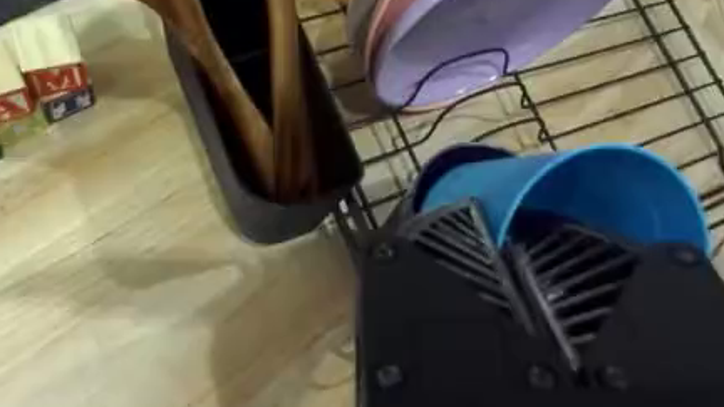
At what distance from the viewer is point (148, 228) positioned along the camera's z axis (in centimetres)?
35.4

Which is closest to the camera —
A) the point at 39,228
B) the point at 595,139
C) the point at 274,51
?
the point at 274,51

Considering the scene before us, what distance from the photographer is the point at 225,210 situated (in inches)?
14.60

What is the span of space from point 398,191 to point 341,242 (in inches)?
2.14

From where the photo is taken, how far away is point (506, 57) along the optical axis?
0.424 meters

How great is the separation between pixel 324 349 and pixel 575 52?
316 mm

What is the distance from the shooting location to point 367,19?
336mm

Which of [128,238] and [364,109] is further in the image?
[364,109]

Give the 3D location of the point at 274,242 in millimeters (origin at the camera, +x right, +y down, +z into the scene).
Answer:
(-51, 22, 350)

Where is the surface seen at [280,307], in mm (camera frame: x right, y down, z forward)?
(-48, 61, 364)

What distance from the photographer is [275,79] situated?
279 mm

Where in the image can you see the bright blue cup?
(600,195)

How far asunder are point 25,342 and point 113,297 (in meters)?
0.047

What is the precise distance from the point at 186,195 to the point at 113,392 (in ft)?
0.381

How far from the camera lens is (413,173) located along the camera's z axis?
1.369 feet

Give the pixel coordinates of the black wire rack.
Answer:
[684,86]

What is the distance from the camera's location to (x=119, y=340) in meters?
0.332

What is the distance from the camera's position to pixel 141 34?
387mm

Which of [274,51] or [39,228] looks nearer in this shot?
[274,51]
